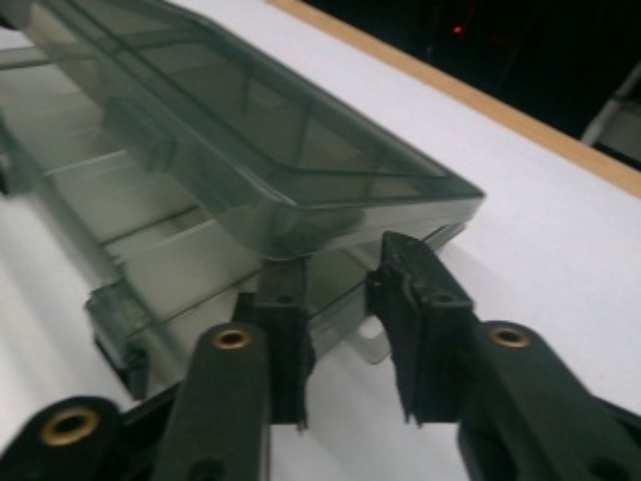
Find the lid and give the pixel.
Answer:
(283, 151)

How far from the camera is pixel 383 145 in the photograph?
0.659 ft

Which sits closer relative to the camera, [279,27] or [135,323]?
[135,323]

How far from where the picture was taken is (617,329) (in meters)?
0.209

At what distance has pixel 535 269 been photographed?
228mm

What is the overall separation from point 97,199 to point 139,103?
0.210 feet

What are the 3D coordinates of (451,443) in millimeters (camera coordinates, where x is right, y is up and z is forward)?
(45, -69, 150)

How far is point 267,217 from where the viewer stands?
88mm

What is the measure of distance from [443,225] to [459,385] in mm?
103

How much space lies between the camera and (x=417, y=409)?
0.078 meters

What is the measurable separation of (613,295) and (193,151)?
22.5 cm

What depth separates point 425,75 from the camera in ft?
1.479

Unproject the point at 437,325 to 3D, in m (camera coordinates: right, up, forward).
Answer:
(0.020, -0.014, 0.074)

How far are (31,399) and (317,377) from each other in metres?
0.092

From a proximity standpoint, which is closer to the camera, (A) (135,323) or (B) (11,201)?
(A) (135,323)

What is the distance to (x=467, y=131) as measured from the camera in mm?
329

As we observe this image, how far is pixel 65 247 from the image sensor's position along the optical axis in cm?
17.3

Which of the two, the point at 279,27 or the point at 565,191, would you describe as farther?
the point at 279,27
